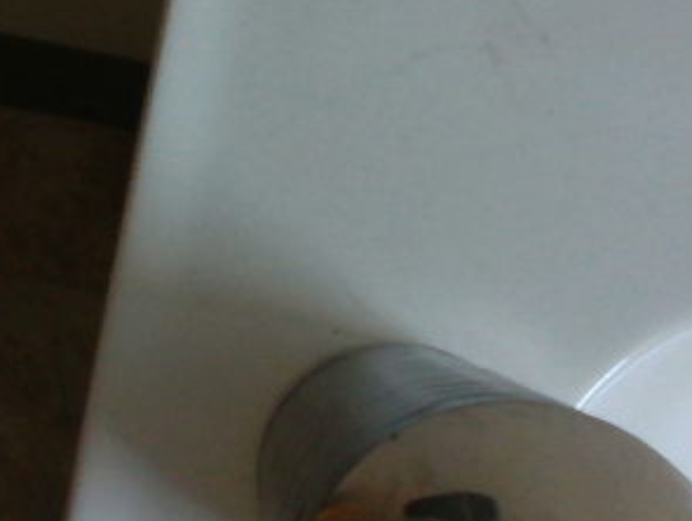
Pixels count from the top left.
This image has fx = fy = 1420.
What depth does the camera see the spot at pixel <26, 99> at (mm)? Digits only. 1123
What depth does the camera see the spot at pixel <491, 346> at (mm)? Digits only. 339
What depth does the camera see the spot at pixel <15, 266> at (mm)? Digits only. 1145
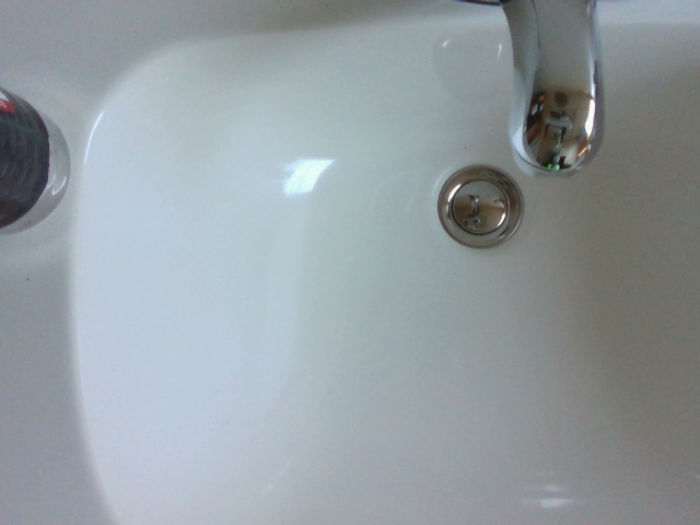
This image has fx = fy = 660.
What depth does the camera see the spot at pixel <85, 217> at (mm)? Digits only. 306
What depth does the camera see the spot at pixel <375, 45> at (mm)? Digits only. 304
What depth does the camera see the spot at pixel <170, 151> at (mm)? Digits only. 309
